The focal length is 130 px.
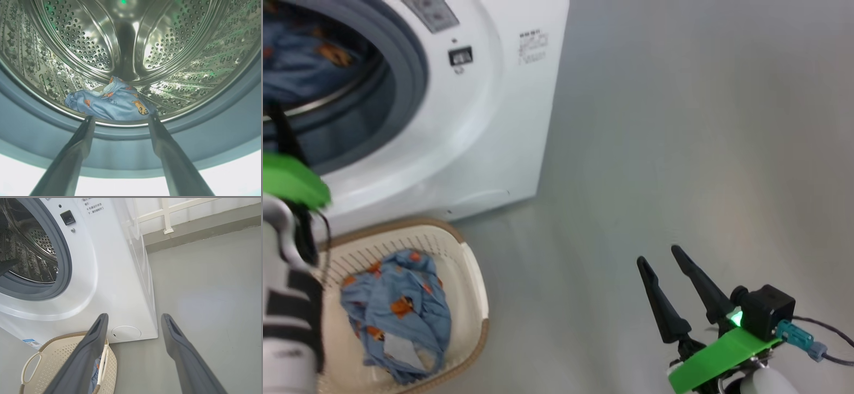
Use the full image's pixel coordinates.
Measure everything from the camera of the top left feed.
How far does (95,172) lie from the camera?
0.542 feet

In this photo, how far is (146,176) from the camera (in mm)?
173

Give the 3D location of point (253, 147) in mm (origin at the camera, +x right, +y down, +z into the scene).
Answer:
(124, 50, 135)

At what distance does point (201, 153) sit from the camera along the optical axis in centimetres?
16.9

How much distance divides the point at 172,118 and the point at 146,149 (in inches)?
2.70

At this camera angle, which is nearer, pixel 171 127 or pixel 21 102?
pixel 21 102

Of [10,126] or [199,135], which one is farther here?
[199,135]

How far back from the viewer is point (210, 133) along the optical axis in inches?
6.96

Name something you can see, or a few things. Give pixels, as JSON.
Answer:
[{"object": "drum", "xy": [73, 41]}]

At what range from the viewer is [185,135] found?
197mm

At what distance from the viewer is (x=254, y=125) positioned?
14.1 cm

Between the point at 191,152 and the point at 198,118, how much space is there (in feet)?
0.172

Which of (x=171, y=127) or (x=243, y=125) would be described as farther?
(x=171, y=127)

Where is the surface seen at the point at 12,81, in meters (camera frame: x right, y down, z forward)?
(-0.136, -0.019, 0.143)

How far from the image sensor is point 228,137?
159 millimetres

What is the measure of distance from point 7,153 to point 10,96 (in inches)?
2.36

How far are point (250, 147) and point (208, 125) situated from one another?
5.3 cm

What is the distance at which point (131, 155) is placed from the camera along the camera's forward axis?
190 millimetres
